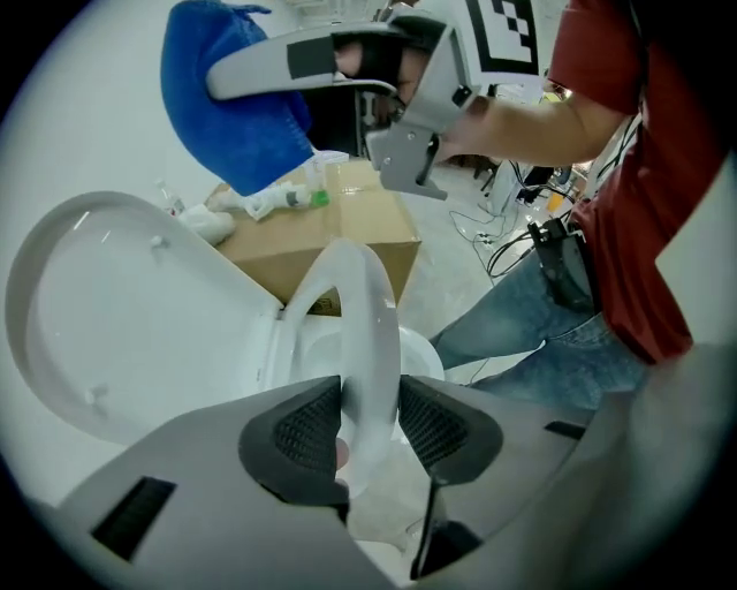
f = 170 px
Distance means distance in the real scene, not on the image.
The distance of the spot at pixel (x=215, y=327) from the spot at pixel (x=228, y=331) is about 35 mm.
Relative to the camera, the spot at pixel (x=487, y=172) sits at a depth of 2066 mm.
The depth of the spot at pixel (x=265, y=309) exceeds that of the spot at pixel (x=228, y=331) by 121 mm.
